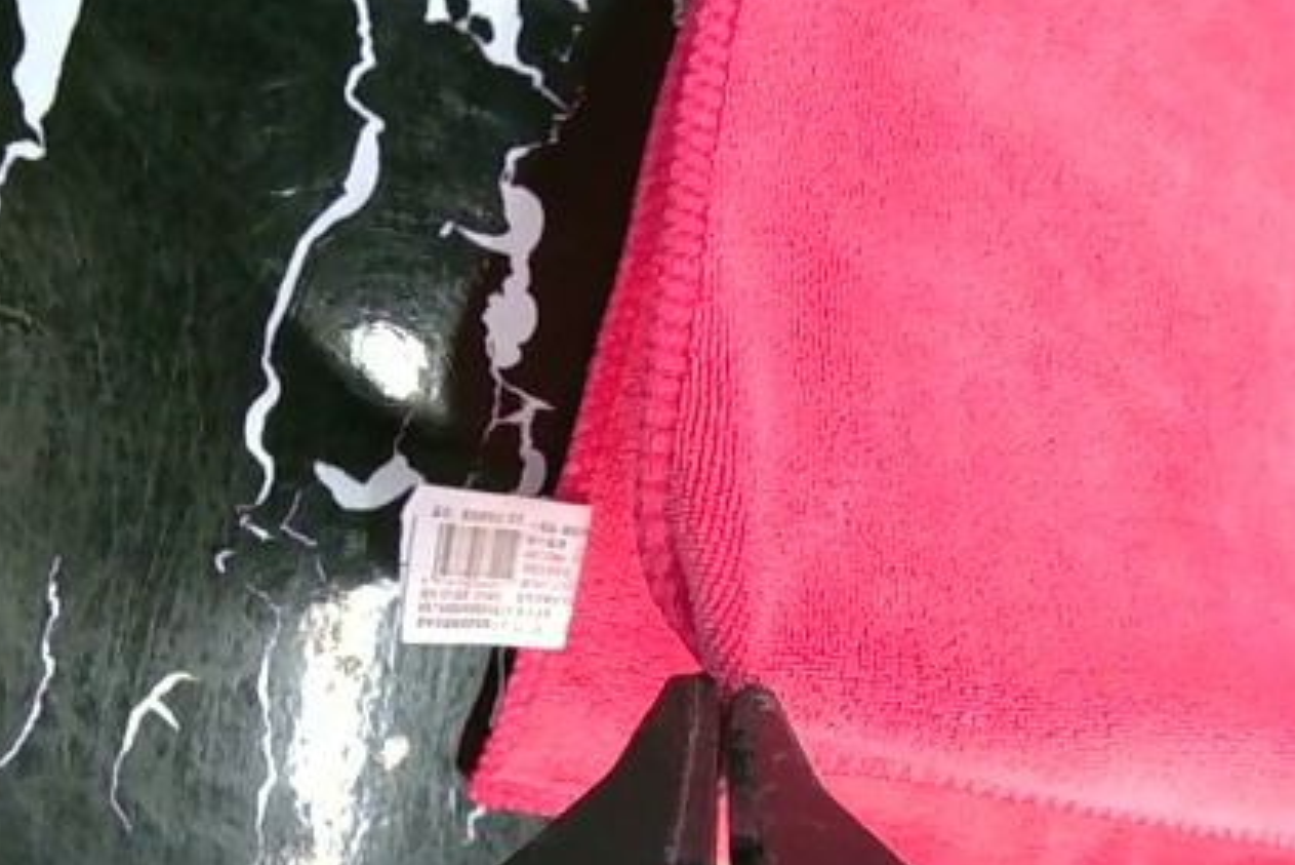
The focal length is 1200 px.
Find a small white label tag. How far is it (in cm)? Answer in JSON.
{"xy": [487, 561], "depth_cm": 19.8}
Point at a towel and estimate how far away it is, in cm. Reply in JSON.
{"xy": [1173, 260], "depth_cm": 21.8}
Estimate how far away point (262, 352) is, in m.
0.18
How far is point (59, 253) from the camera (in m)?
0.17
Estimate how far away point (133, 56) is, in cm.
16.3
